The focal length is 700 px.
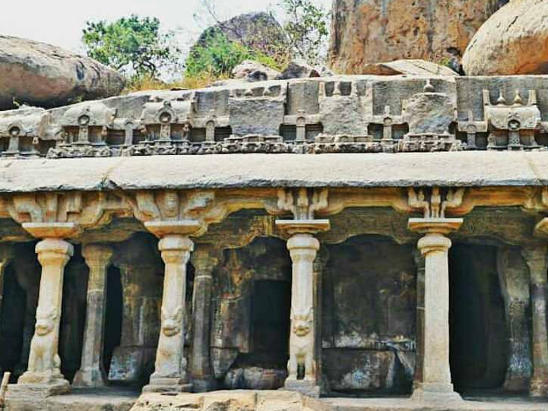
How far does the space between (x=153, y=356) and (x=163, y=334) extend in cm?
338

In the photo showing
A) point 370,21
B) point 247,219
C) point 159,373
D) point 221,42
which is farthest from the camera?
point 221,42

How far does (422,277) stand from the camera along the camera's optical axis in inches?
413

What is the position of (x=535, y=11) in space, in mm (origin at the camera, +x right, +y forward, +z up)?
(4745, 12544, 3538)

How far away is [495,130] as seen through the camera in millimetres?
10919

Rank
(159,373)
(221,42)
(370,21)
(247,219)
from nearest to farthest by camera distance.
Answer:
(159,373), (247,219), (370,21), (221,42)

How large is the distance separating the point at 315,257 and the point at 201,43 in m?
25.1

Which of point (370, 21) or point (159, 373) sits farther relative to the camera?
point (370, 21)

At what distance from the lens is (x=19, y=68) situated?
14.3m

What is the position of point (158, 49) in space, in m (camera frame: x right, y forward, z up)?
(-5.47, 34.40, 7.45)

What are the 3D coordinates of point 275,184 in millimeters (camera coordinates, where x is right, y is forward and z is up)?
(25, 9398, 271)

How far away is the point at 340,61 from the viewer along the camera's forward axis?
1842 cm

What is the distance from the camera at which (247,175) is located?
956 cm

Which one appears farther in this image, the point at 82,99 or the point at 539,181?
the point at 82,99

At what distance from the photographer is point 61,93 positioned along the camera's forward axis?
48.6 feet

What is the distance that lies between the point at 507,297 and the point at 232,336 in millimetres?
4751

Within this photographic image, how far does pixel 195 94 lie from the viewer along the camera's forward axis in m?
12.3

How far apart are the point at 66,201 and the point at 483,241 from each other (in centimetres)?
664

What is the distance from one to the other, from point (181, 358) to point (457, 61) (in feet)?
34.5

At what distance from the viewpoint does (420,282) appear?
10503 millimetres

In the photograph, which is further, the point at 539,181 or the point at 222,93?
the point at 222,93

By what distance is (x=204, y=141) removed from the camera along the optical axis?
1182cm

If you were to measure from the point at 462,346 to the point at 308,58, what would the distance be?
67.6 feet
